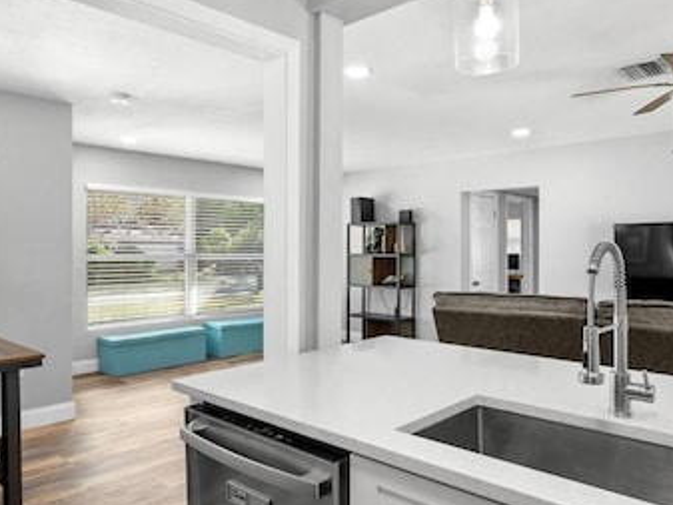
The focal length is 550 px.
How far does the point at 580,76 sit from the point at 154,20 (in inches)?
116

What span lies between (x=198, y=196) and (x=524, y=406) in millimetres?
5879

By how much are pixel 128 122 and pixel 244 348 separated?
3.04 metres

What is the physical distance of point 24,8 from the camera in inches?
99.5

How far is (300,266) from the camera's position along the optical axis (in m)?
2.04

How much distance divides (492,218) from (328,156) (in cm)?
557

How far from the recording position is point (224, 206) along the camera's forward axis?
23.3ft

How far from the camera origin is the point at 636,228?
539 centimetres

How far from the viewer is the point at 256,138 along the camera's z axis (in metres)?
5.38

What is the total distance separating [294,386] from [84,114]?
12.3ft

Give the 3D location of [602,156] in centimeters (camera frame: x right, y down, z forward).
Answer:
(278, -100, 569)

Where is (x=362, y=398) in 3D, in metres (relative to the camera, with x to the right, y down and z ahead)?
(0.07, 0.38, 1.44)

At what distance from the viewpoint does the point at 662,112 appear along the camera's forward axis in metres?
4.60

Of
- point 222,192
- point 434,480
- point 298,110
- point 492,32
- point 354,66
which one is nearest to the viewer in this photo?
point 434,480

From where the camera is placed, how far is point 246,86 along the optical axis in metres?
3.71

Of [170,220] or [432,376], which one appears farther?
[170,220]

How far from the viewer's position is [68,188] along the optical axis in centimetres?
410

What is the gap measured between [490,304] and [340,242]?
6.59 feet

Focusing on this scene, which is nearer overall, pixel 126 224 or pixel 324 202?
pixel 324 202

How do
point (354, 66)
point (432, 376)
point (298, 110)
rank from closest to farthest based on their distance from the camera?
point (432, 376)
point (298, 110)
point (354, 66)

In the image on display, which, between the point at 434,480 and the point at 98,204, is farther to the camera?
the point at 98,204

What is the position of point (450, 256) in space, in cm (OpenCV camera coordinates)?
(145, 5, 695)

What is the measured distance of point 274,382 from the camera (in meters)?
1.61
